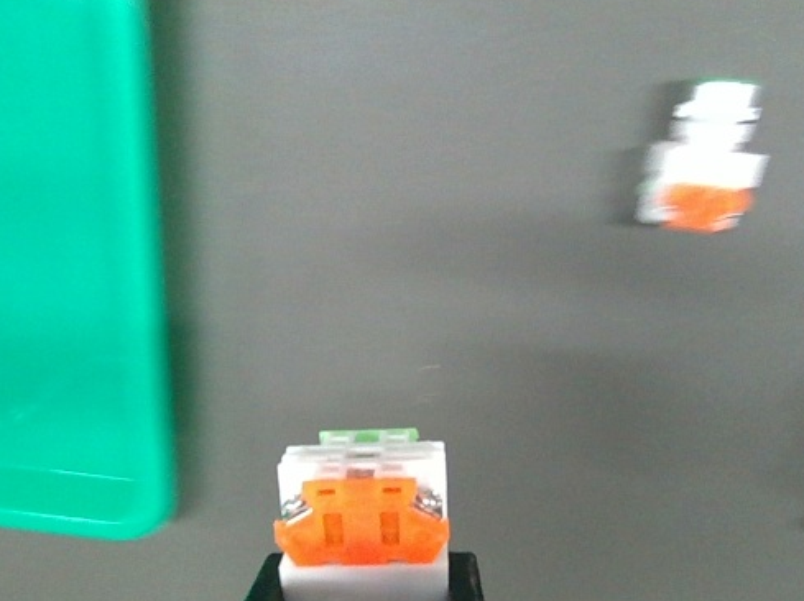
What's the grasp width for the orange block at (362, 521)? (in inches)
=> 0.8 inches
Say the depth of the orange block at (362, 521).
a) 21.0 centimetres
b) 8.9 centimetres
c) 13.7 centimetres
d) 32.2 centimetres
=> c
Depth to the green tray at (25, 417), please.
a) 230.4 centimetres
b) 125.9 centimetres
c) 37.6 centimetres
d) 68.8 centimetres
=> c
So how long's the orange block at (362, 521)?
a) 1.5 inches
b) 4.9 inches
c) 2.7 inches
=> a
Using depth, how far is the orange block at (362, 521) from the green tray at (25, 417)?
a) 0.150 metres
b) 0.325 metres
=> b
